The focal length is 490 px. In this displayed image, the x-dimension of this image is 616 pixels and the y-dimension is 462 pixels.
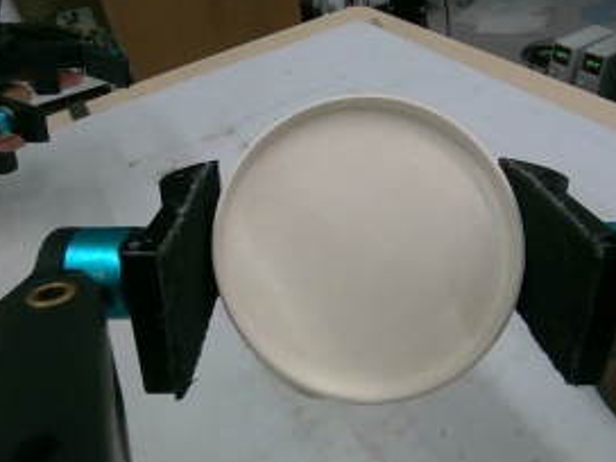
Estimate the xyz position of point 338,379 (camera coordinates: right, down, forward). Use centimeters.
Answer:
(0.6, 2.7, 8.9)

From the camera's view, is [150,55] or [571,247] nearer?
[571,247]

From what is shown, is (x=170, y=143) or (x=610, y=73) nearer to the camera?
(x=170, y=143)

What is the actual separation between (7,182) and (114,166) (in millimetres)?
104

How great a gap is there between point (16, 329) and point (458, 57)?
0.62 meters

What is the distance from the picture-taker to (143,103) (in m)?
0.56

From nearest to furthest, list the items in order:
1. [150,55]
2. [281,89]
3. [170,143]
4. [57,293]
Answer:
[57,293], [170,143], [281,89], [150,55]

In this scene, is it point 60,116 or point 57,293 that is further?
point 60,116

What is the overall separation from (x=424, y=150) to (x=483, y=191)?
0.01m

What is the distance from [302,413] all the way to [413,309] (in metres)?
0.20

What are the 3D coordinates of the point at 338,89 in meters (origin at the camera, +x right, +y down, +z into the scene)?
(0.033, -0.153, 0.530)

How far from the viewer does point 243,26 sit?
1930 millimetres

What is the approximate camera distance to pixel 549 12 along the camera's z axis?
220.8 centimetres

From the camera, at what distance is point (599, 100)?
1.613 feet

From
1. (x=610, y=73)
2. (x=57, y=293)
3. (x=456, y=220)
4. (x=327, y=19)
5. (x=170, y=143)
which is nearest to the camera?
(x=57, y=293)

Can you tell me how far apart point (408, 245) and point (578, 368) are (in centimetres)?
3.5

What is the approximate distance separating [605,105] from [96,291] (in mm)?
544

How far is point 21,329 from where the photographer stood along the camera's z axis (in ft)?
0.20

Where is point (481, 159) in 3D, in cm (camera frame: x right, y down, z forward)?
(3.3, -1.4, 9.2)

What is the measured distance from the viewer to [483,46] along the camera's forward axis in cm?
205.1

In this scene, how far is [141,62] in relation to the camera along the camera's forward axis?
1870 mm

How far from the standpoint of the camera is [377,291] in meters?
0.09

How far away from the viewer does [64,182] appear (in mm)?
464
